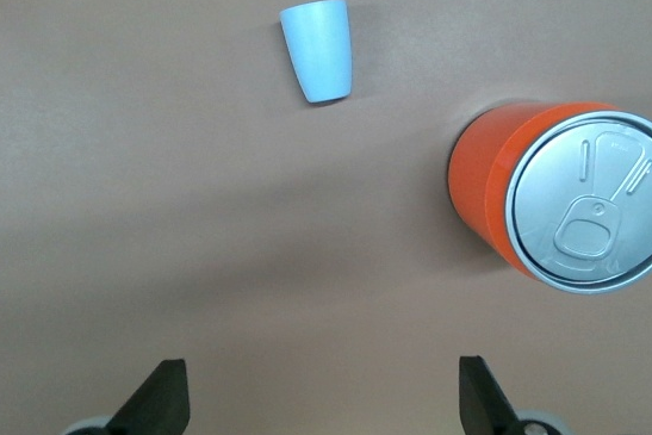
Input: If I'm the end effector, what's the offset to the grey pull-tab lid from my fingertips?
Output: You'd move 22.8 cm to the right, 2.7 cm up and 24.3 cm forward.
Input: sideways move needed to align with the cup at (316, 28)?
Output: Looks like 2.8 cm to the left.
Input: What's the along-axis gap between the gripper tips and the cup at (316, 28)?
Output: I'd say 37.2 cm.
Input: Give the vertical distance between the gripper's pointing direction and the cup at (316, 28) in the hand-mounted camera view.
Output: Looks like 20.4 cm up.
